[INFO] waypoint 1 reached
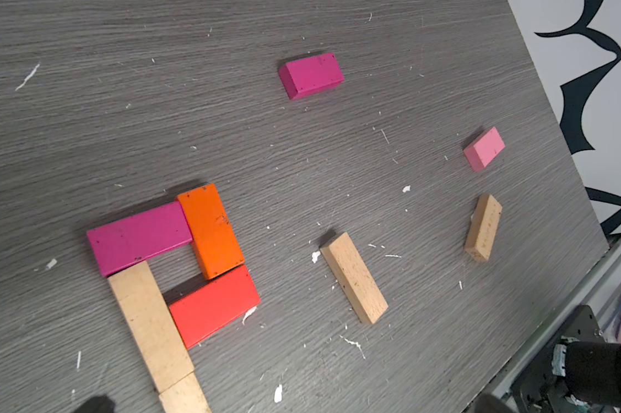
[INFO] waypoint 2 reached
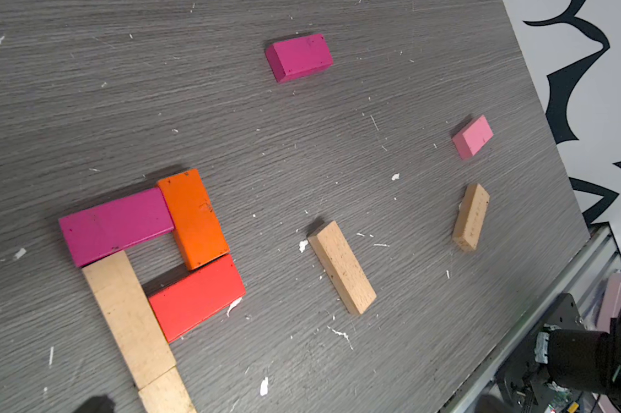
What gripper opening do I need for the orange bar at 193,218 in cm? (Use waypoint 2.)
Somewhere near 2.8 centimetres.
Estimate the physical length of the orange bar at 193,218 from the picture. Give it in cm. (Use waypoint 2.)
About 6.1 centimetres.
